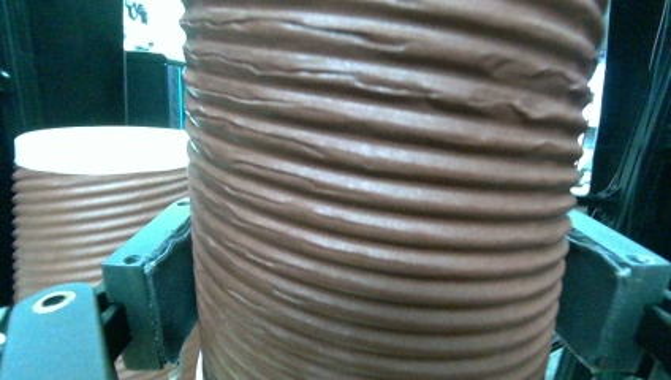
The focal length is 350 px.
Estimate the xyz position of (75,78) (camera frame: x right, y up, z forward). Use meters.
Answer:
(-0.874, 0.374, 1.149)

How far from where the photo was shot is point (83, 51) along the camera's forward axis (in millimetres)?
1130

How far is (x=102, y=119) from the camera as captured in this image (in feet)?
3.90

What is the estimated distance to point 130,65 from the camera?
1.20 metres

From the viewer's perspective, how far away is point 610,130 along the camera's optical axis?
114.2 cm

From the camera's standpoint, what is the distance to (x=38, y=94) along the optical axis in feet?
3.75

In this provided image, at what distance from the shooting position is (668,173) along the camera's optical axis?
3.429ft

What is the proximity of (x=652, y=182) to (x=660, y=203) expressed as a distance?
7.3cm

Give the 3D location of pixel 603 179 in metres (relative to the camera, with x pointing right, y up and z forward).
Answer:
(0.922, 0.034, 1.170)

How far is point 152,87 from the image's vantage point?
123.9 cm

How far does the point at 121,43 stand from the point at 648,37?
166.0 cm

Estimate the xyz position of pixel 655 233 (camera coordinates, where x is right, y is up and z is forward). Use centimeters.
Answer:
(102.0, -14.0, 108.5)

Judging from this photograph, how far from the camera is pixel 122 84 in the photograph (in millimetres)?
1168

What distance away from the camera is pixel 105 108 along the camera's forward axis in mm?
1182

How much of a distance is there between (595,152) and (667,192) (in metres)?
0.22
